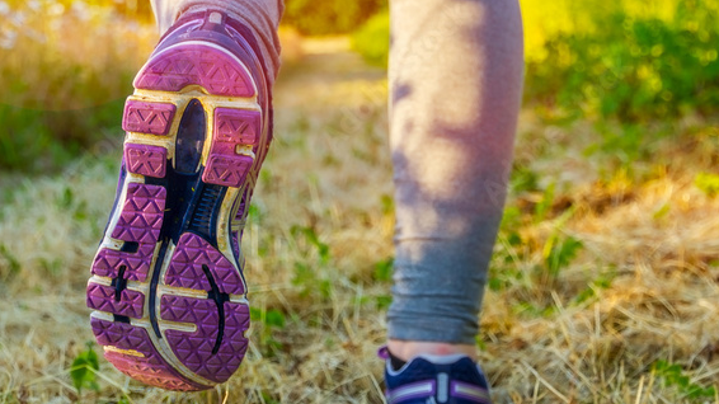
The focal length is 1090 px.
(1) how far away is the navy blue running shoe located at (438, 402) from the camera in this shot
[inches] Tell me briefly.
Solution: About 32.5 inches from the camera.
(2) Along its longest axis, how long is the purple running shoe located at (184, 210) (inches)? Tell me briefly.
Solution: Somewhere around 9.3 inches.
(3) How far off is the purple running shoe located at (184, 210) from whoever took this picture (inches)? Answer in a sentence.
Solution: The depth is 27.0 inches.
